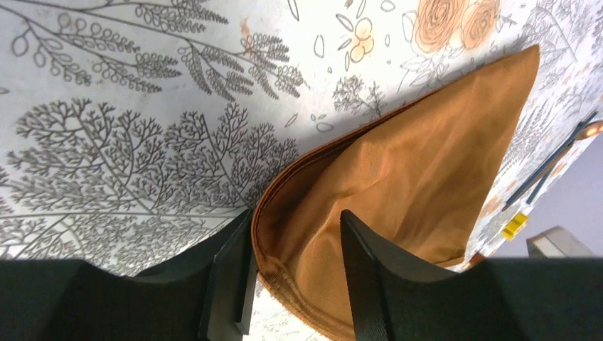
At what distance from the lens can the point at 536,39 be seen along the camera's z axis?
0.734 ft

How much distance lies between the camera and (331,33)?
0.390 feet

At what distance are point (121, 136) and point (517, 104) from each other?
253 mm

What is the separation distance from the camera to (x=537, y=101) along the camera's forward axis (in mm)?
301

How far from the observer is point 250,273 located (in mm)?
122

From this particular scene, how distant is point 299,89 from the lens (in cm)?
12.5

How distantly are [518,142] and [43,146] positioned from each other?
16.09 inches

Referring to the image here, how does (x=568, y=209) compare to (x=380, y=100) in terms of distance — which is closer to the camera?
(x=380, y=100)

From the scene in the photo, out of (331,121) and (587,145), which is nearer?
(331,121)

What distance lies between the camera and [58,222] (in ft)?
0.326

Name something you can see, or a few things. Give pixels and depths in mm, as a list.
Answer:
- utensils [551,161]: 481 mm
- yellow block [514,226]: 613 mm

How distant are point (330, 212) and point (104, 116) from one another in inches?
4.11

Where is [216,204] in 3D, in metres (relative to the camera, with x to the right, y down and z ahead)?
(-0.038, 0.013, 0.134)

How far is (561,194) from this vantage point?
0.696 metres

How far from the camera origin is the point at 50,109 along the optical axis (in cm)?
8.1

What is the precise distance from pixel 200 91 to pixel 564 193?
870 millimetres

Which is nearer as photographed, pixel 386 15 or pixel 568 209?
pixel 386 15

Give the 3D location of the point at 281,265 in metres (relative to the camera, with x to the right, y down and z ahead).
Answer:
(-0.011, 0.045, 0.149)
